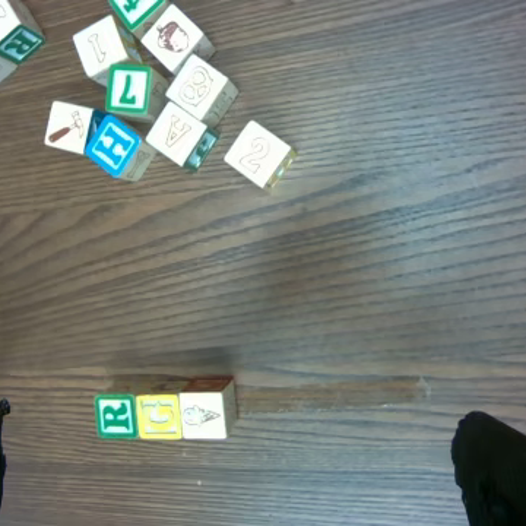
(1) In a NumPy image array indexed as img[row, col] with row 0 at the top, is the row index of the pale wooden cube near x=262, y=155 larger than that of the yellow cube near x=158, y=406?
(A) no
(B) yes
Solution: (A) no
(2) From which side of the photo should a sideways-moving cover start so that the pale wooden cube near x=262, y=155 stays visible longer than the yellow cube near x=158, y=406, right or left?
(A) left
(B) right
Solution: (A) left
(3) To correct an aim that landed on the yellow cube near x=158, y=406 when the pale wooden cube near x=262, y=155 was the target, which way in the image should it move, left or right?
(A) right
(B) left
Solution: (A) right
